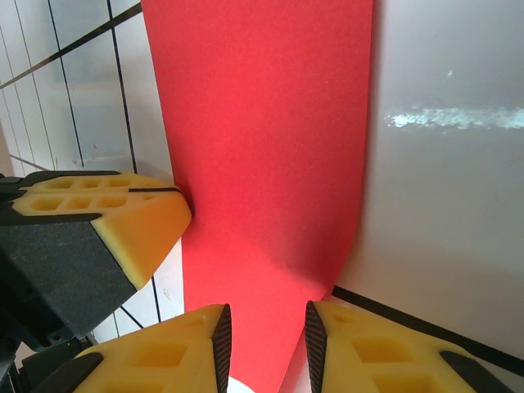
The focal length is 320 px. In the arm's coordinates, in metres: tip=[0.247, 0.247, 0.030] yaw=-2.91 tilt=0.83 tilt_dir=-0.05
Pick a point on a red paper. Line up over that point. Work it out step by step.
Red paper: at (263, 79)
Going straight down, the gripper lands at: (311, 293)
Gap right in the picture: about -0.018 m
Gap up in the picture: about 0.067 m
Picture right, in the arm's axes = (cos(yaw), sin(yaw)) = (cos(-2.91), sin(-2.91)) = (-0.973, -0.230)
Picture up, in the arm's axes = (-sin(yaw), cos(yaw)) = (0.230, -0.973)
Move = gap right * picture right + gap up * picture up = -0.018 * (-0.973, -0.230) + 0.067 * (0.230, -0.973) = (0.033, -0.061) m
Goal = tip + move = (0.247, 0.247) + (0.033, -0.061) = (0.280, 0.186) m
Distance to move = sqrt(0.033^2 + (-0.061)^2) = 0.069 m
Already lined up (within 0.02 m)? 0.069 >= 0.02, so no
